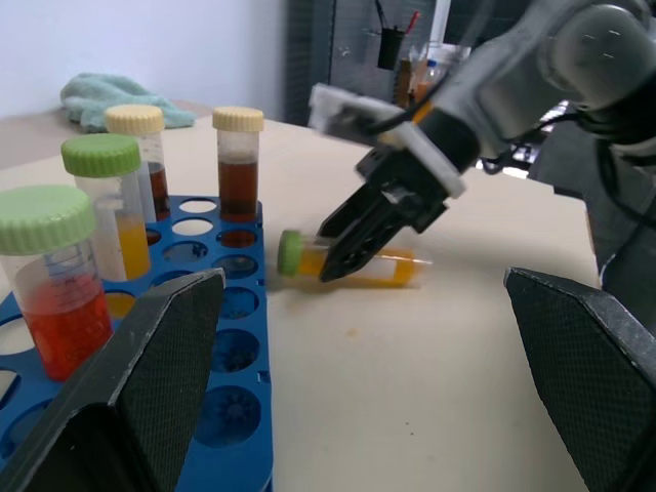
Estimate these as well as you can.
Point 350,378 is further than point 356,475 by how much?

5.0 centimeters

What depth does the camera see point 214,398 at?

17.1 centimeters

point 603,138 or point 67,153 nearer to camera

point 67,153

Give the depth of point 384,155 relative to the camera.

26.4 centimeters

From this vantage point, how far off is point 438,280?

33.2 centimeters

